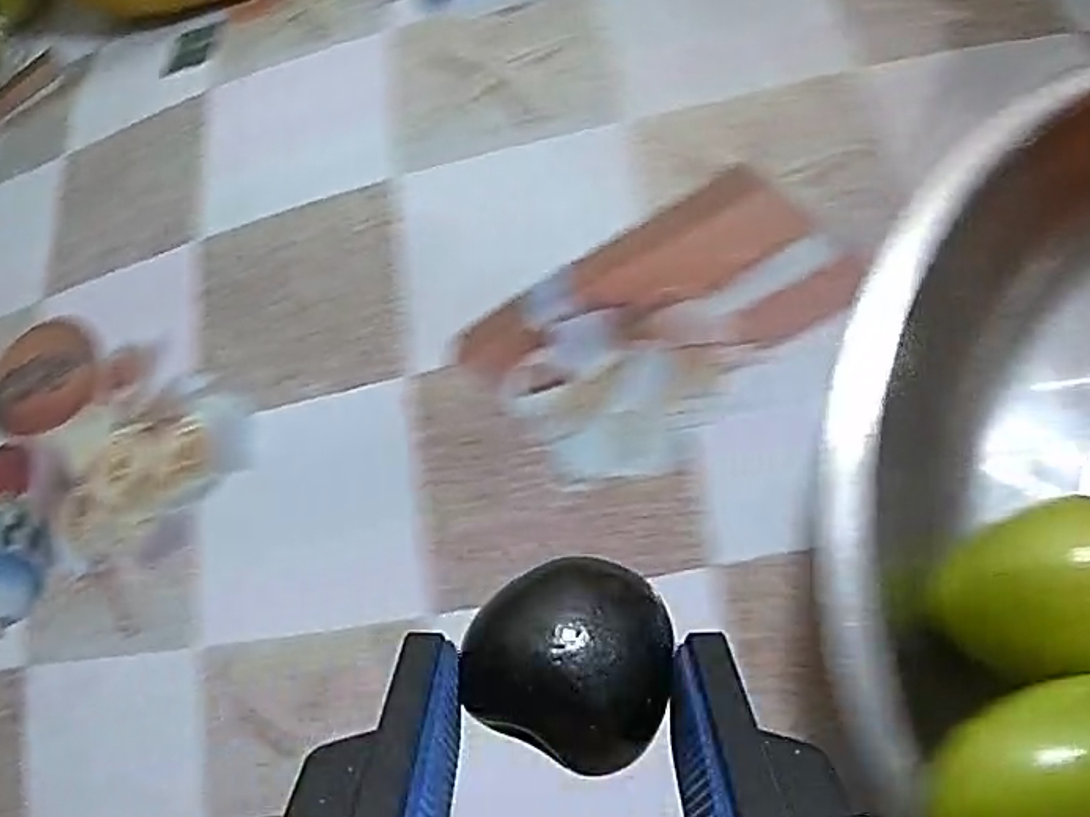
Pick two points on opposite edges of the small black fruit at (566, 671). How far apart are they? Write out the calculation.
True size ≈ 2.6 cm
Edges: (528, 746), (622, 566)
Size in pixels = √((622 - 528)² + (746 - 566)²) = 203 px
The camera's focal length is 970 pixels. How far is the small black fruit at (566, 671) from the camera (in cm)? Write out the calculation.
Distance from the camera = focal length · true size / size in pixels = 970 · 2.6 / 203 = 12.4 cm
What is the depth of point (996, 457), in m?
0.196
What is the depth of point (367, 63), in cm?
28.6
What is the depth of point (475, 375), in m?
0.238
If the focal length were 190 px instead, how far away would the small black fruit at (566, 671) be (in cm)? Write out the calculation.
Distance from the camera = focal length · true size / size in pixels = 190 · 2.6 / 203 = 2.4 cm
